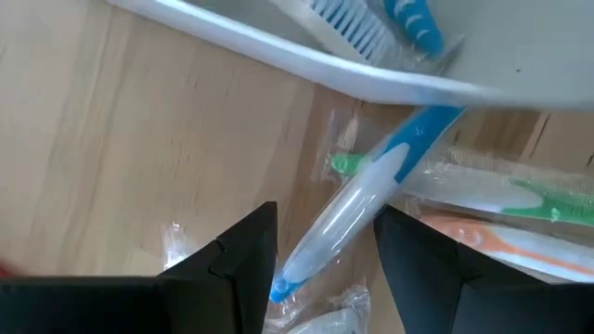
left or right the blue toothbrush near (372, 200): right
